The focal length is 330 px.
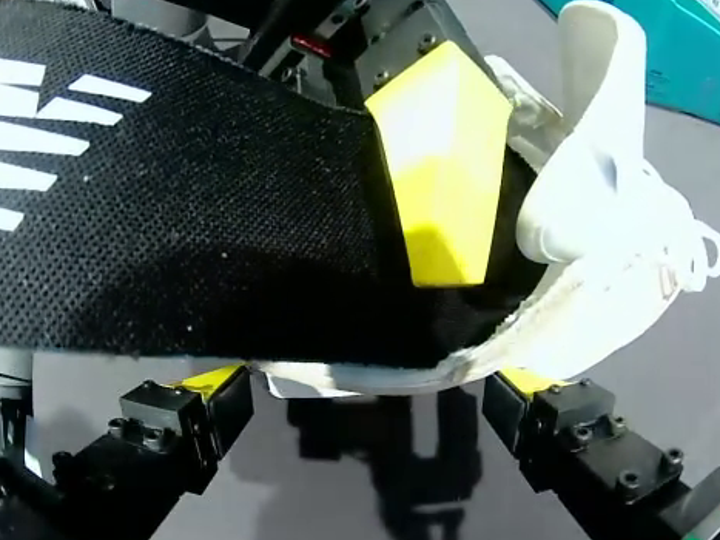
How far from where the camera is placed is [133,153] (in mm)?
35

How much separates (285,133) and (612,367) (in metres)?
0.22

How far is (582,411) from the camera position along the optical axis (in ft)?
0.20

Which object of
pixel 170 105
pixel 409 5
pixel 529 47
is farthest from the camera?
pixel 529 47

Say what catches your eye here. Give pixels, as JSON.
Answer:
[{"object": "shoe", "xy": [608, 205]}, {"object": "insole", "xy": [100, 221]}]

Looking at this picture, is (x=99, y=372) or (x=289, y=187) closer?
(x=289, y=187)

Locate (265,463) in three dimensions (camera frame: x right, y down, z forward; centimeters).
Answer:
(-5.3, 11.0, 15.7)

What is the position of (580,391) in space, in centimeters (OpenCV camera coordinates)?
(6.0, 3.4, 7.0)

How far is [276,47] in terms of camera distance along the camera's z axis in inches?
3.63

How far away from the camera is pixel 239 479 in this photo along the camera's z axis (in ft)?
0.50

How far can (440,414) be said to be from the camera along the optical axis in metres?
0.16

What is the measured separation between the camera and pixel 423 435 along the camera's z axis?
0.16m

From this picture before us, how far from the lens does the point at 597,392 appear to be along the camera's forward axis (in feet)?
0.22

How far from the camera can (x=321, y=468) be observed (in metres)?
0.15

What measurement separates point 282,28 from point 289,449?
0.642 ft

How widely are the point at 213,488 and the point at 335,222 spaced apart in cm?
19.1

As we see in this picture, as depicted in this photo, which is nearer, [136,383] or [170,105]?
[170,105]

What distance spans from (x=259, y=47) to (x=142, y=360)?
7.93 inches
